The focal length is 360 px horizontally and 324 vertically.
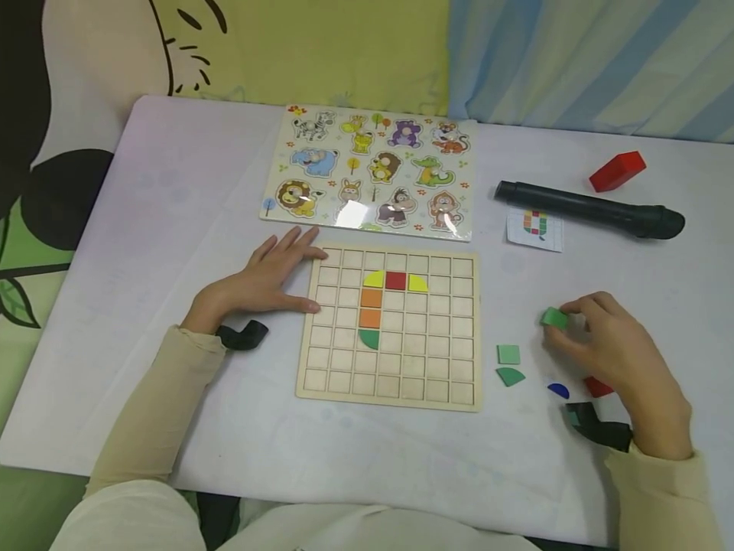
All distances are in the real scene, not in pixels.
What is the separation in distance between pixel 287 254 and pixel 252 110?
11.23 inches

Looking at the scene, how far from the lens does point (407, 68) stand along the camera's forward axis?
480 millimetres

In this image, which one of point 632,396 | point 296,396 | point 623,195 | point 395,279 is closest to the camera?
point 632,396

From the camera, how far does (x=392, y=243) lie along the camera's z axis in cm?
49.0

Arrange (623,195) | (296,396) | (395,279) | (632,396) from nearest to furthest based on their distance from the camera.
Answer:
1. (632,396)
2. (296,396)
3. (395,279)
4. (623,195)

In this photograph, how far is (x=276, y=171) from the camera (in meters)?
0.518

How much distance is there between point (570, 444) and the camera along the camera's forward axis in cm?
42.7

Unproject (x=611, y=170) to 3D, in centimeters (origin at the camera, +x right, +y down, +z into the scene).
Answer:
(33.3, -15.9, 50.8)

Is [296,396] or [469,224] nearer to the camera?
[296,396]

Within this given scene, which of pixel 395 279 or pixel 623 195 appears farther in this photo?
pixel 623 195

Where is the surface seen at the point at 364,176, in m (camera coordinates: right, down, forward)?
(-0.005, -0.160, 0.522)

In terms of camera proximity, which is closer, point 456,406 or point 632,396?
point 632,396

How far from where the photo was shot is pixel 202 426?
413 mm

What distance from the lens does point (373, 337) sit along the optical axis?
1.472 feet

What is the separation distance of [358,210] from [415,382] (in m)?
0.263

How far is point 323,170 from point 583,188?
380 mm

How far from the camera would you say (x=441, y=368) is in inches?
17.29

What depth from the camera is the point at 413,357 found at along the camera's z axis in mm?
442

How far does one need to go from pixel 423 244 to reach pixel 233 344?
0.923 feet

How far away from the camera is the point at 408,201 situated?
1.676 ft

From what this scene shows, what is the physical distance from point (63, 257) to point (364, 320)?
1.355 ft

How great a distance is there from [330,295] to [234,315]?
0.402 ft

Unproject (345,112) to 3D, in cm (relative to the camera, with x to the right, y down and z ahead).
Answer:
(-3.4, -27.9, 55.3)
